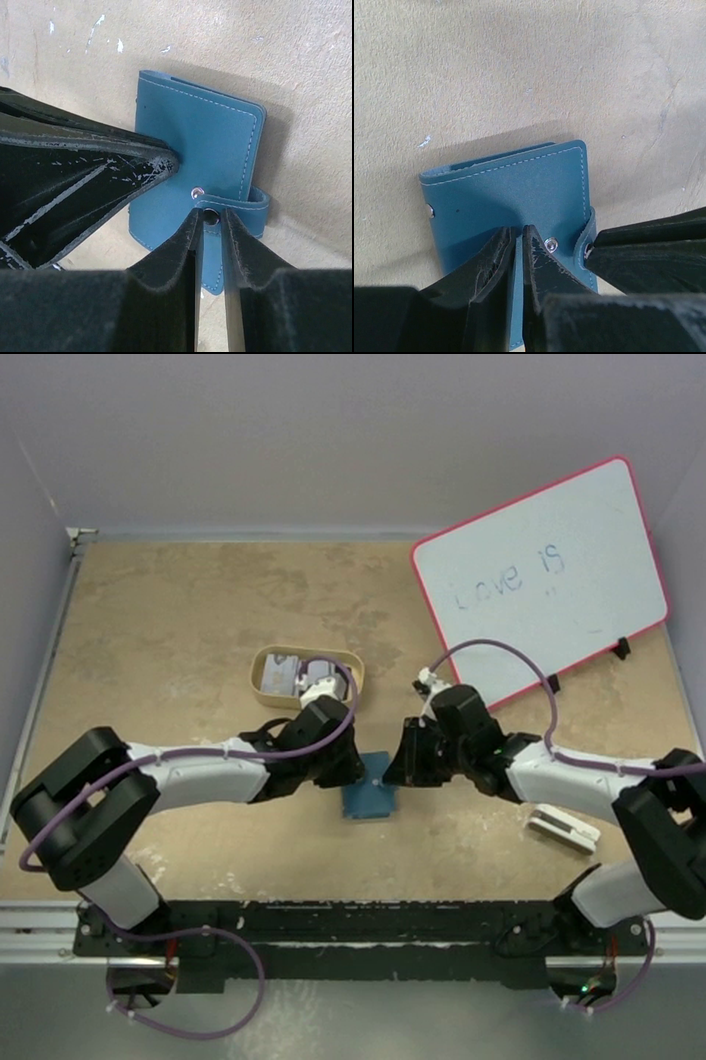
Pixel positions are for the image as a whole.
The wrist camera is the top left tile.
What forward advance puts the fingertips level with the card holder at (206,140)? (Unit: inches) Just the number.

1.1

